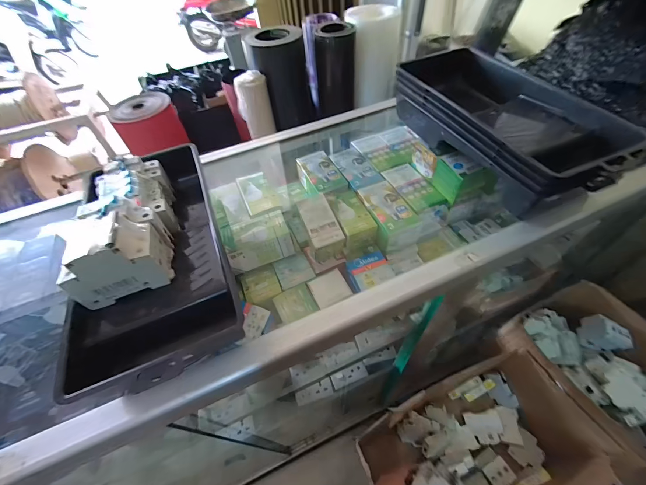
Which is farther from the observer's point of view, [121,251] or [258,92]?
[258,92]

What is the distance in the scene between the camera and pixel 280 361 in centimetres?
29.3

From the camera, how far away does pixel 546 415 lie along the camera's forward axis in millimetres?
676

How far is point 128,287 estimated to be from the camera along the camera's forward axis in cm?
28.6

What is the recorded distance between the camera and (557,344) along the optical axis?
692 millimetres

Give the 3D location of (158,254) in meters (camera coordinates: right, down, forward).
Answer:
(-0.170, 0.012, 0.295)

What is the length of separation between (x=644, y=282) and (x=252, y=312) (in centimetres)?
150.4

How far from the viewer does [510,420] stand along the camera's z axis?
0.71 meters

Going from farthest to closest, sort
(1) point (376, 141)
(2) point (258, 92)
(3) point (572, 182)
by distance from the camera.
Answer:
(2) point (258, 92) → (1) point (376, 141) → (3) point (572, 182)

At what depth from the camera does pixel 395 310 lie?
0.32 m

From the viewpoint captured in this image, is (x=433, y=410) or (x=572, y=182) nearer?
(x=572, y=182)

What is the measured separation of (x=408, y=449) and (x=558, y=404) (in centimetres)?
35.9

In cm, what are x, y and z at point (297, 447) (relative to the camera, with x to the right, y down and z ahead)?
(-9.3, 73.9, 103.0)

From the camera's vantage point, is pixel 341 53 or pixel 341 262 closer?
pixel 341 262

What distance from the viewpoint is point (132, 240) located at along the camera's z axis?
0.899 feet

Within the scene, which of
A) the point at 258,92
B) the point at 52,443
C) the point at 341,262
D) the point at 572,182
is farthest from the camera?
the point at 258,92

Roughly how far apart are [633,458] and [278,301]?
0.71 m

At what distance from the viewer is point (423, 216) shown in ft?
1.61

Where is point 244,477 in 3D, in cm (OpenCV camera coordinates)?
(-31.0, 92.6, 112.8)

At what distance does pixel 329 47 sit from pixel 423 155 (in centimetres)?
90.0

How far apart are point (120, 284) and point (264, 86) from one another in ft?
3.57

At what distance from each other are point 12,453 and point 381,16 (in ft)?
5.20

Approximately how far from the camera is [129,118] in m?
1.10
